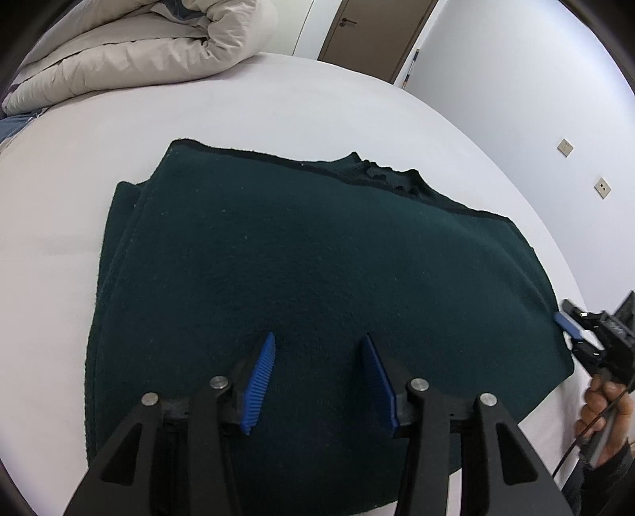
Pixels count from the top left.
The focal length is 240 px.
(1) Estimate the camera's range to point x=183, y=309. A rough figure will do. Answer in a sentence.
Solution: The photo places point x=183, y=309 at a depth of 11 centimeters.
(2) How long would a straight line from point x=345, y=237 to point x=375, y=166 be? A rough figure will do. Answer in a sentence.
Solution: The straight-line distance between point x=345, y=237 and point x=375, y=166 is 16 centimeters.
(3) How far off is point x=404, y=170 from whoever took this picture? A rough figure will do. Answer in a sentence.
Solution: From the viewpoint of this photo, point x=404, y=170 is 30 centimeters away.
